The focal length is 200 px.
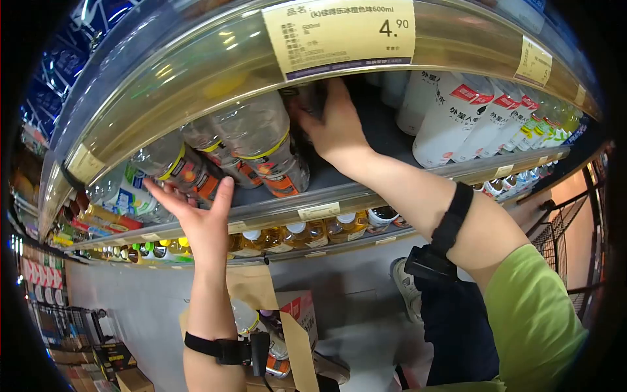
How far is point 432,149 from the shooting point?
0.835 ft

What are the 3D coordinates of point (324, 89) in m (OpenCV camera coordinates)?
(0.012, -0.137, 0.225)

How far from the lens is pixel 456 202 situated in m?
0.160

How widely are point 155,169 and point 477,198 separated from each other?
1.186 feet

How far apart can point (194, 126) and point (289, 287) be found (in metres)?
0.705

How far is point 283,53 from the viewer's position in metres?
0.068

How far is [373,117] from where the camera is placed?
1.177ft

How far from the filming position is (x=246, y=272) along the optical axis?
414 millimetres

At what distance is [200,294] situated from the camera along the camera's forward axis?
189 millimetres

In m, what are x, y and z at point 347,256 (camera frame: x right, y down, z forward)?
(0.125, 0.223, 0.756)

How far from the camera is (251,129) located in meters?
0.158

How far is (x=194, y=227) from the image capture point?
212mm

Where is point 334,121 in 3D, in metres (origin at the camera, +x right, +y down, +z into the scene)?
(0.022, -0.088, 0.216)

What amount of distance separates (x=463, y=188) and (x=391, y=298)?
669mm

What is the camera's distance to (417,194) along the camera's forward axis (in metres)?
0.180
